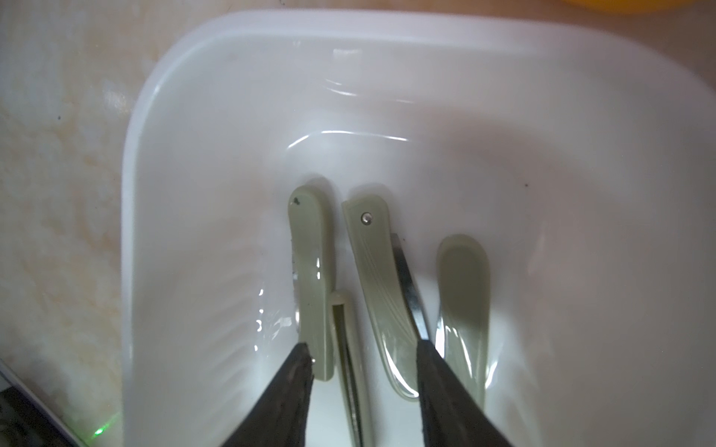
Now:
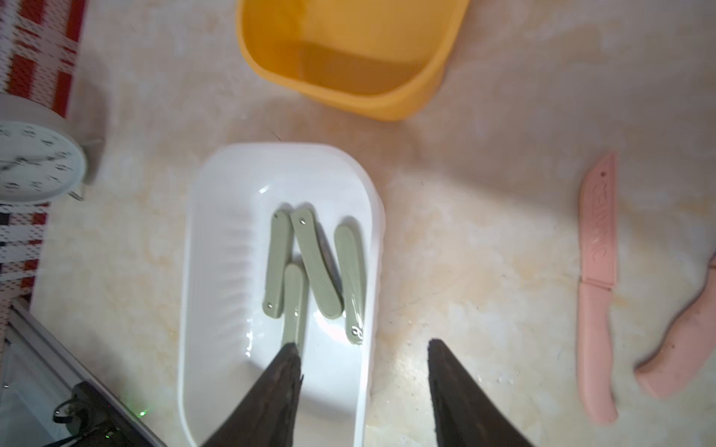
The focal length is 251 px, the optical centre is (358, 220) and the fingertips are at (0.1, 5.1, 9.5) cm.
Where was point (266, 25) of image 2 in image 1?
out of view
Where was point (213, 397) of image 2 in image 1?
out of view
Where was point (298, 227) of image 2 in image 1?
[355, 228]
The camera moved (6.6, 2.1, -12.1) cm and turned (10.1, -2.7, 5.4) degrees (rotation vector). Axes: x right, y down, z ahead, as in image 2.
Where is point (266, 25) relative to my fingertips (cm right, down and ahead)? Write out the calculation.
In image 1: out of view, so can't triangulate
Depth by eye ~ 20.8 cm
Right of the camera ~ -7.6 cm
Down from the camera ~ -15.2 cm
From the fingertips = (right, down, depth) - fingertips = (-7.6, -15.2, 20.8) - (0.1, 5.1, 9.5) = (-7.7, -20.3, 11.3) cm
Between the fingers? no
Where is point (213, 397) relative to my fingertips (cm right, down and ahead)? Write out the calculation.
In image 1: out of view, so can't triangulate
Depth by eye ~ 23.3 cm
Right of the camera ~ -13.5 cm
Down from the camera ~ 15.3 cm
From the fingertips = (right, down, depth) - fingertips = (-13.5, 15.3, 23.3) - (0.1, 5.1, 9.5) = (-13.6, 10.2, 13.8) cm
Between the fingers? no
